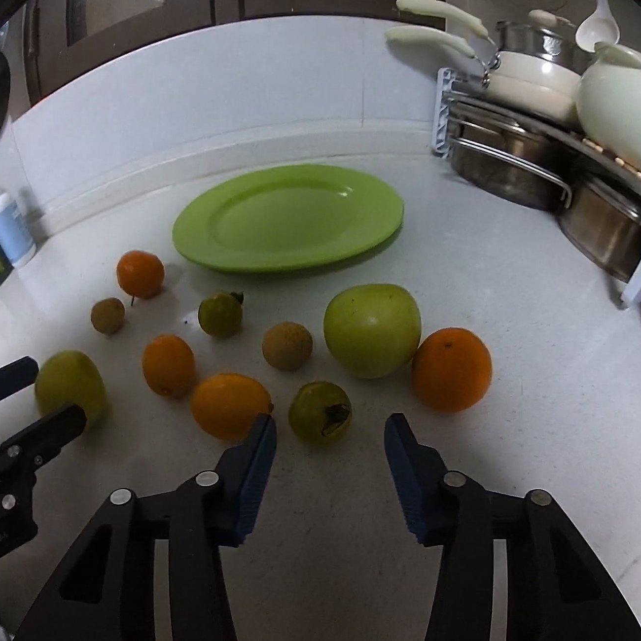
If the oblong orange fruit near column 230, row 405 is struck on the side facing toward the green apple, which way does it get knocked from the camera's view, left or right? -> left
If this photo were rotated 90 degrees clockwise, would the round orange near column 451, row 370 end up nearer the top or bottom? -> bottom
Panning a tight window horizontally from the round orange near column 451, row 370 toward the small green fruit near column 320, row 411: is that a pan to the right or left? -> left
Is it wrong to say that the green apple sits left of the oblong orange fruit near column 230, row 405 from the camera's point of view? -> yes
